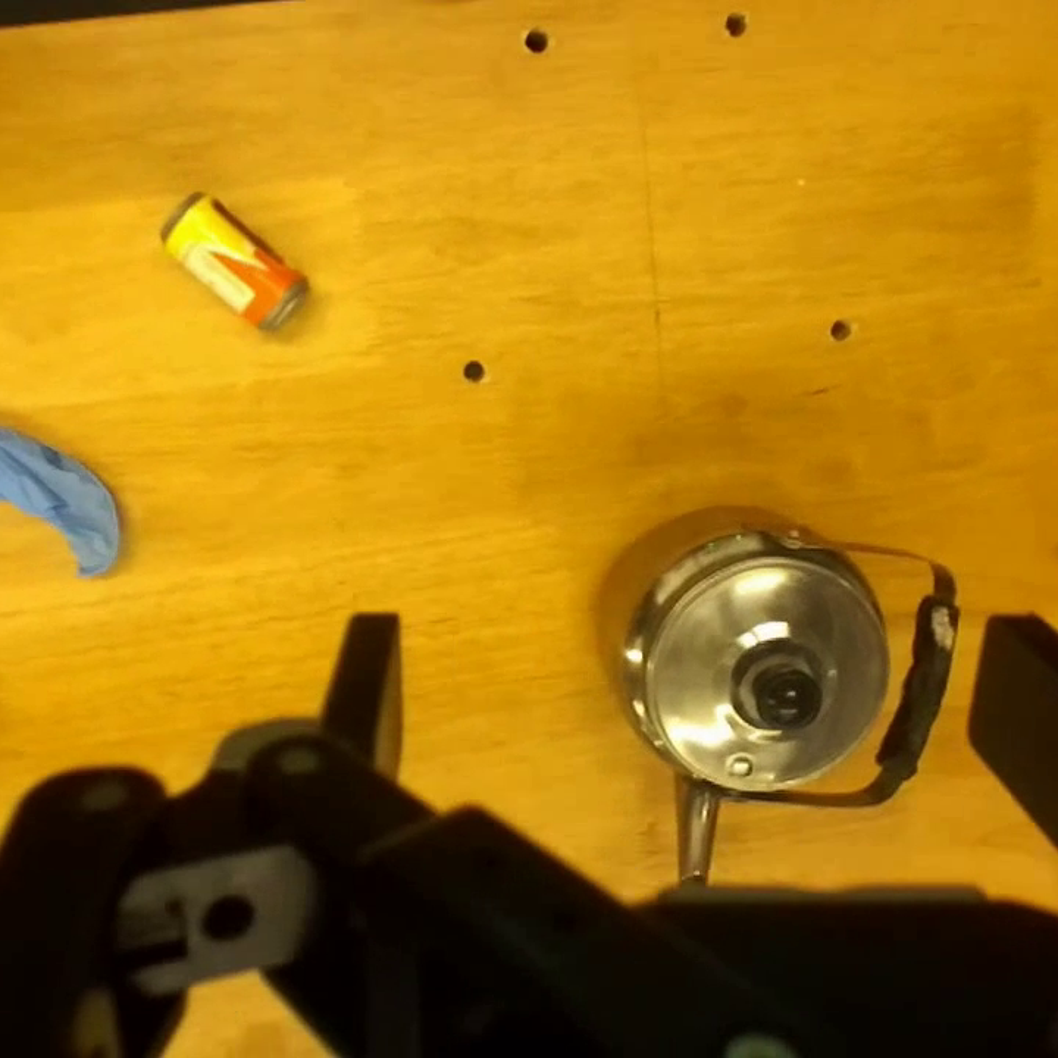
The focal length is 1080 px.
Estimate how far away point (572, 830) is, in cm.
51.3
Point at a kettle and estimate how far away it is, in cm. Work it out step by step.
Position in the image: (738, 607)
Edges: (630, 720), (957, 610)
Apparent size = sqrt((957 - 630)**2 + (720 - 610)**2) = 345 px
Physical size ~ 14.1 cm
Depth = focal length * physical size / apparent size = 1080 * 14.1 / 345 = 44.1 cm
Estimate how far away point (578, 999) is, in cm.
7.5
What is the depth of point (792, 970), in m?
0.087
